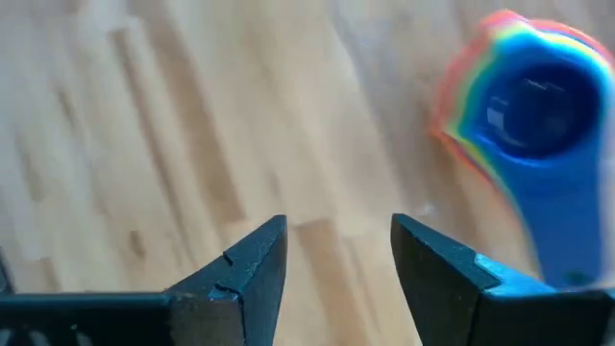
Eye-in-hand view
<question>In the direction the gripper is pointing, how far off is the measuring cups at (524,126) in cm? Return JSON.</question>
<answer>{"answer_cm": 6.0}</answer>
<question>Which side would I find the measuring cups at (524,126) on relative to my fingers, left or right? Return JSON.</question>
<answer>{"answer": "right"}</answer>
